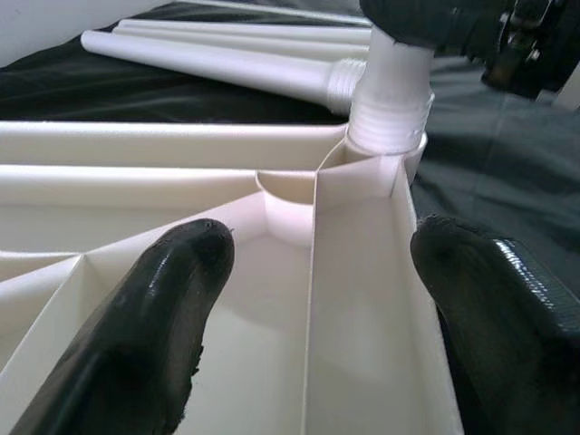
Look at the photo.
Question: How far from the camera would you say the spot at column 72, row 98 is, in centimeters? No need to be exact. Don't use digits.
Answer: Forty centimetres.

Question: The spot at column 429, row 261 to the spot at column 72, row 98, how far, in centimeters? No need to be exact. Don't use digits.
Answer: Forty-four centimetres.

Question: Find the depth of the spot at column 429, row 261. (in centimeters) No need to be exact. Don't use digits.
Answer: Nine centimetres.

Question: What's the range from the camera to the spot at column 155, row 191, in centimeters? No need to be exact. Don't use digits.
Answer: Twenty-four centimetres.

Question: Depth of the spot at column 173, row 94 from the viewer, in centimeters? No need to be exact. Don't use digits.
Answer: Thirty-eight centimetres.

